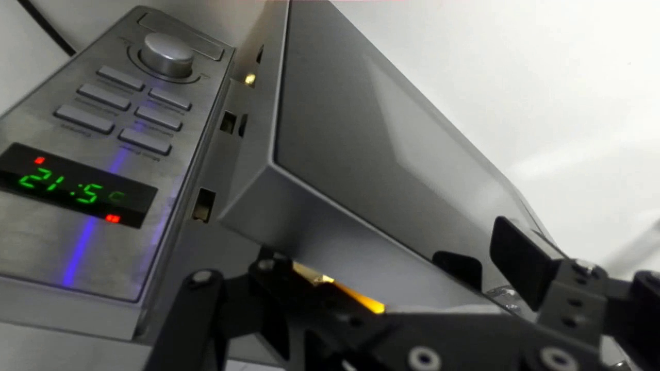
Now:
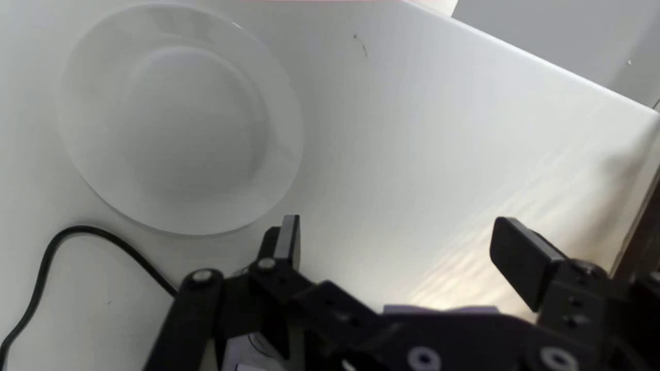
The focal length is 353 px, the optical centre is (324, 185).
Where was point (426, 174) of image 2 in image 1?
out of view
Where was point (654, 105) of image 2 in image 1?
out of view
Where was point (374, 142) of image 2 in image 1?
out of view
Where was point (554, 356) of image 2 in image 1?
on the gripper
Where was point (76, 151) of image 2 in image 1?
out of view
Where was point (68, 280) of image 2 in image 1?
out of view
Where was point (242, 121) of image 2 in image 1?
out of view
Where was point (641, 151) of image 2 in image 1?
out of view
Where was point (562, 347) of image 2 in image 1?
on the gripper
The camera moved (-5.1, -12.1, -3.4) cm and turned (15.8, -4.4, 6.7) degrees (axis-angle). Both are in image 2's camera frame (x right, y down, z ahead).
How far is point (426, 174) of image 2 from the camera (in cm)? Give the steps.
Match in image 1: out of view, so can't triangulate
Depth by eye ≈ 32.9 cm
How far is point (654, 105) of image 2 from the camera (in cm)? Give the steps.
Match in image 1: out of view, so can't triangulate
Depth by eye ≈ 51.7 cm
